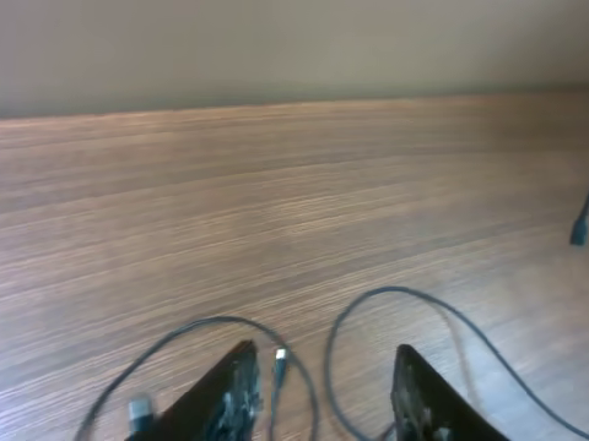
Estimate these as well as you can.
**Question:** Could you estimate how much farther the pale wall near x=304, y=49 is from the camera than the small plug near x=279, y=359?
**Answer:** 0.112 m

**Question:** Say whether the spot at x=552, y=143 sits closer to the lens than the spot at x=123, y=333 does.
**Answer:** no

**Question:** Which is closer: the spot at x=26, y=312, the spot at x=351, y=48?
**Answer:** the spot at x=26, y=312

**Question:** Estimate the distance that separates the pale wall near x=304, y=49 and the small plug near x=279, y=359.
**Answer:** 0.334 m

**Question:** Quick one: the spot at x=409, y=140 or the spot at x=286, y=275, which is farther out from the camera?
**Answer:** the spot at x=409, y=140

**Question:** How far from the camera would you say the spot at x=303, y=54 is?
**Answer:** 0.457 m

